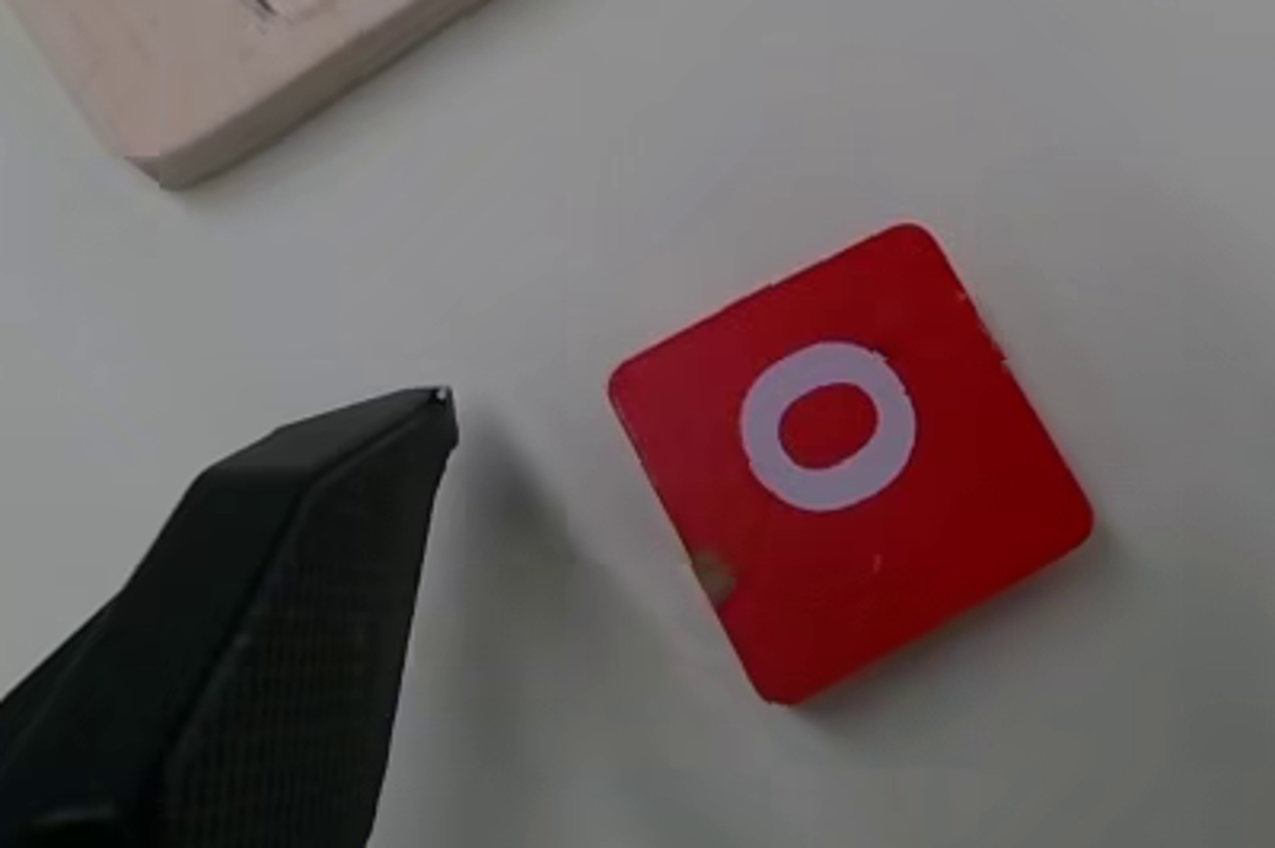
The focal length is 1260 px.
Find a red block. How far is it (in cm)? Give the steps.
Position in the image: (859, 476)
Edge pixels: (761, 290), (938, 625)
Size in pixels = √((938 − 761)² + (625 − 290)²) = 379 px
True size ≈ 3.0 cm
Distance from the camera = focal length × true size / size in pixels = 1260 × 3.0 / 379 = 10.0 cm
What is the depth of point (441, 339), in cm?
12.0
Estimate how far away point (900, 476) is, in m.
0.099
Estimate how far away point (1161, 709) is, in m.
0.103
